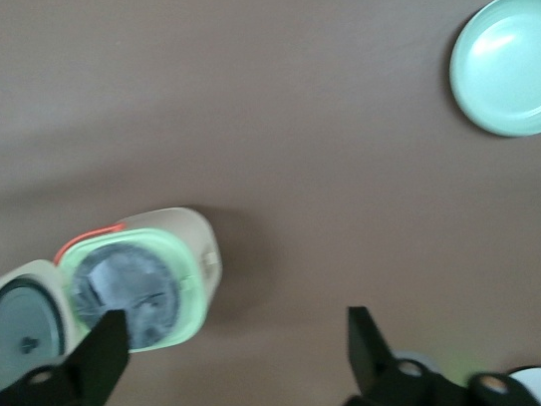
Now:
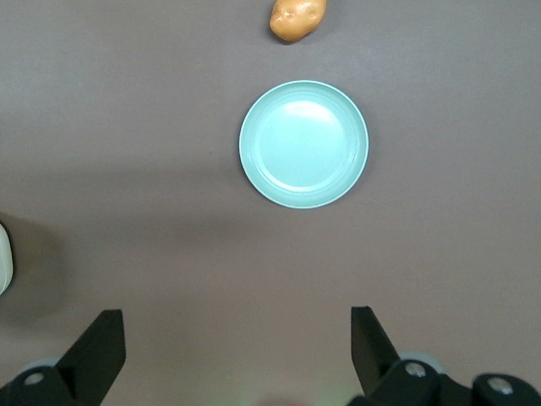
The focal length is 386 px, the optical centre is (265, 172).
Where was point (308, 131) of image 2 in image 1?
[523, 48]
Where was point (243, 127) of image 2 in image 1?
[453, 57]
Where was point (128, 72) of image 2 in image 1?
[313, 28]
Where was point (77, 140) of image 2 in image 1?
[268, 111]
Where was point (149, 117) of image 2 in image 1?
[343, 71]
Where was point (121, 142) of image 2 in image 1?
[315, 104]
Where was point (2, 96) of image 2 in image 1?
[185, 82]
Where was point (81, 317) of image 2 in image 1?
[294, 301]
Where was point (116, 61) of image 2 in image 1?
[299, 19]
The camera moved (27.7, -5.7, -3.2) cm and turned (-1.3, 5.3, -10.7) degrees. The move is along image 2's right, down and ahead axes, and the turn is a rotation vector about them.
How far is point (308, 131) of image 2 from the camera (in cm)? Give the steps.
Same point in image 1: (523, 48)
Lens distortion: small
Without the rotation = (523, 48) rotated by (1.3, -5.3, 10.7) degrees = (494, 90)
Parallax in x = 494 - 308 = 186 px
Pixels from centre = 494 - 265 = 229 px
Depth = (focal length · move right - pixels from centre · move ahead) / parallax = (386 · 27.7 - 229 · (-3.2)) / 186 = (10692.2 - (-732.8)) / 186 = 11425 / 186 = 61.4 cm
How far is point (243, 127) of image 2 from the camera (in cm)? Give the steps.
Same point in image 1: (453, 57)
Lens distortion: small
Without the rotation = (453, 57) rotated by (1.3, -5.3, 10.7) degrees = (430, 85)
Parallax in x = 430 - 243 = 187 px
Pixels from centre = 430 - 265 = 165 px
Depth = (focal length · move right - pixels from centre · move ahead) / parallax = (386 · 27.7 - 165 · (-3.2)) / 187 = (10692.2 - (-528)) / 187 = 11220.2 / 187 = 60.0 cm
